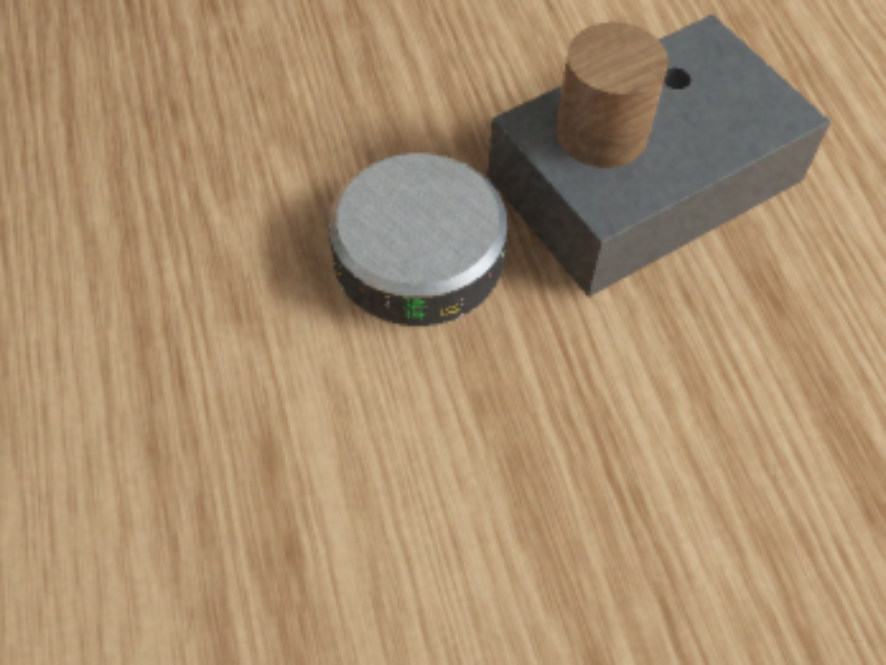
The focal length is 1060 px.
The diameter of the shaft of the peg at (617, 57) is 4.5 centimeters.
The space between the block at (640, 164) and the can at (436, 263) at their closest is 1.6 centimeters.
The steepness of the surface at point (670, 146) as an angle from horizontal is 0°.
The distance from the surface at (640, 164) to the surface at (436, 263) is 11.0 centimeters.
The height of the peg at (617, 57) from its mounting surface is 5.0 centimeters.
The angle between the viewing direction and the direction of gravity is 31°.
